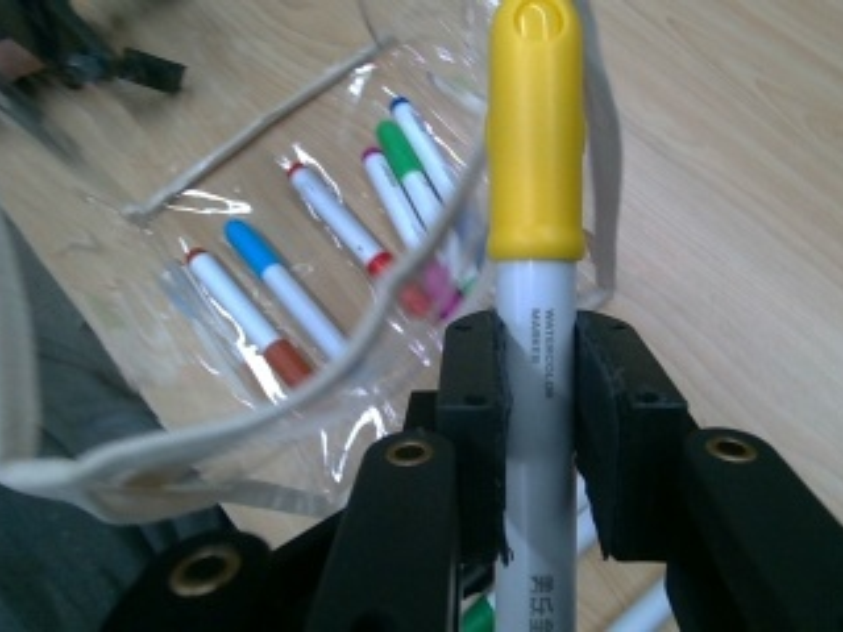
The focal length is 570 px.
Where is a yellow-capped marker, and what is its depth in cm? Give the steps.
Pixel: (536, 98)
Edges: (488, 130), (583, 130)
Size in pixels = 583 - 488 = 95 px
Physical size ≈ 1.7 cm
Distance = focal length × physical size / size in pixels = 570 × 1.7 / 95 = 10.2 cm
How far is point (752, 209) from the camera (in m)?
0.341
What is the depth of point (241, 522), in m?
0.309
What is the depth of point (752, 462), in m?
0.067
